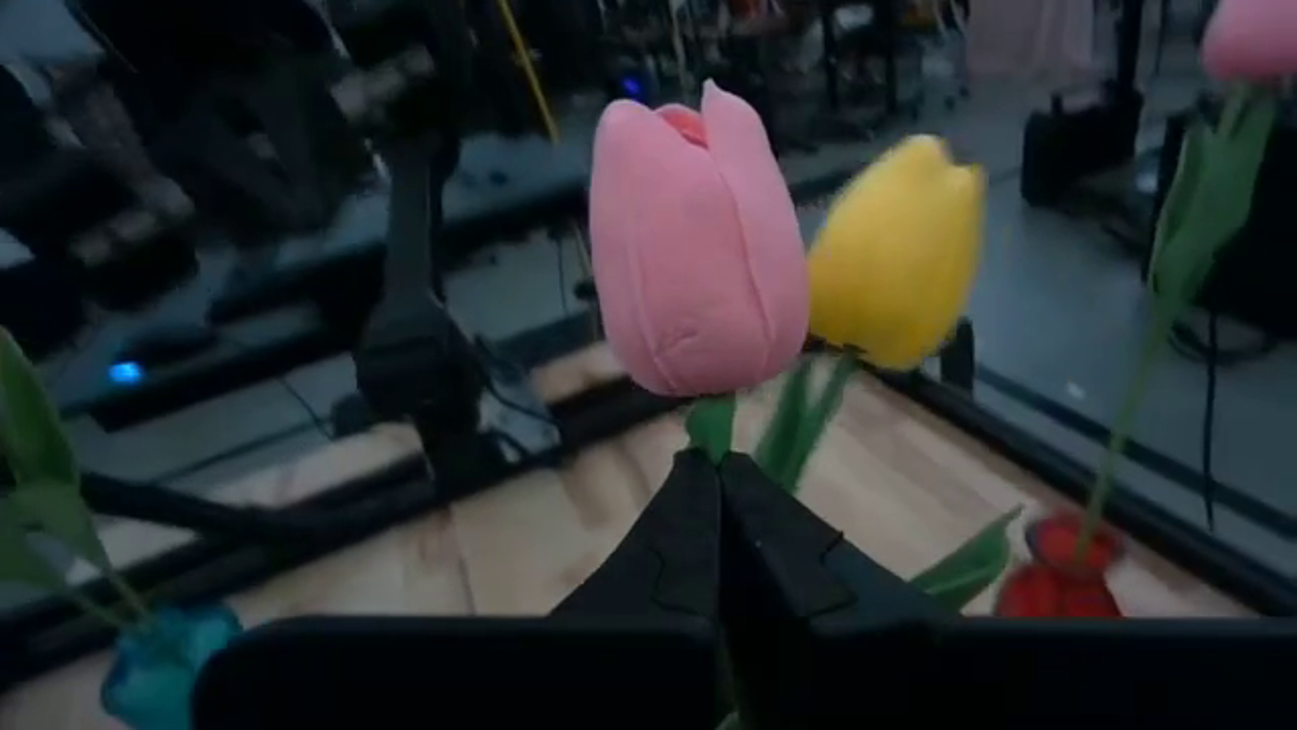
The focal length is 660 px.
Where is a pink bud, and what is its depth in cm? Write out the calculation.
Pixel: (700, 260)
Opposite edges: (595, 263), (795, 220)
Size in the image = √((795 − 595)² + (263 − 220)²) = 205 px
Actual size ≈ 3.0 cm
Depth = focal length × actual size / size in the image = 660 × 3.0 / 205 = 9.7 cm
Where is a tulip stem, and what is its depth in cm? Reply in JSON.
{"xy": [710, 422], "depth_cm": 10.3}
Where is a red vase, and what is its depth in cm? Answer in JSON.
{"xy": [1056, 589], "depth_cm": 29.2}
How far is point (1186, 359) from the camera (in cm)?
179.8
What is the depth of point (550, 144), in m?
1.107
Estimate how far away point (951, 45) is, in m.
4.639
